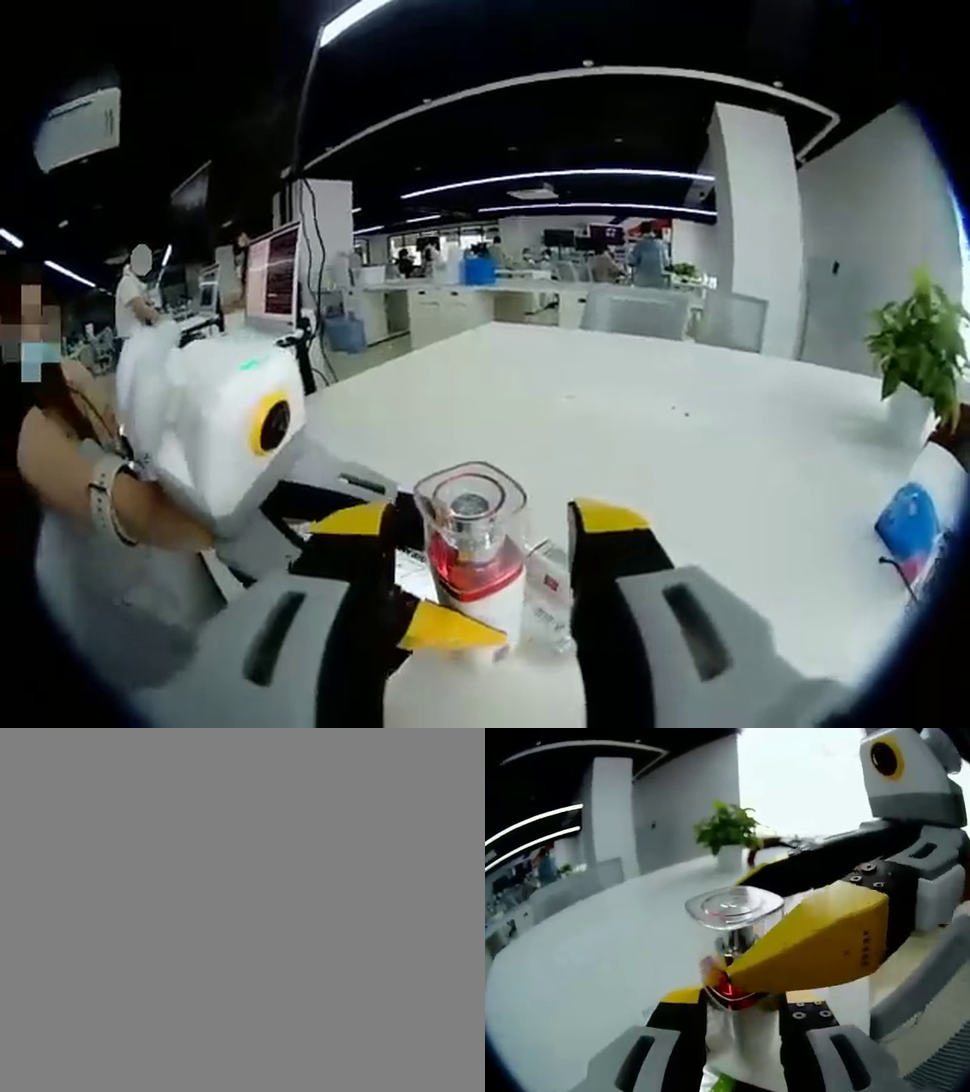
I'd like the distance from the camera to pixel <747, 783>.
a) 186 cm
b) 286 cm
Answer:
a
Is it the case that the long white table seen at <590, 955> lies farther from the camera than the potted plant seen at <726, 833>?
a) No
b) Yes
Answer:
a
What is the distance between the camera and pixel <725, 753>?
a) 177 cm
b) 349 cm
c) 690 cm
Answer:
a
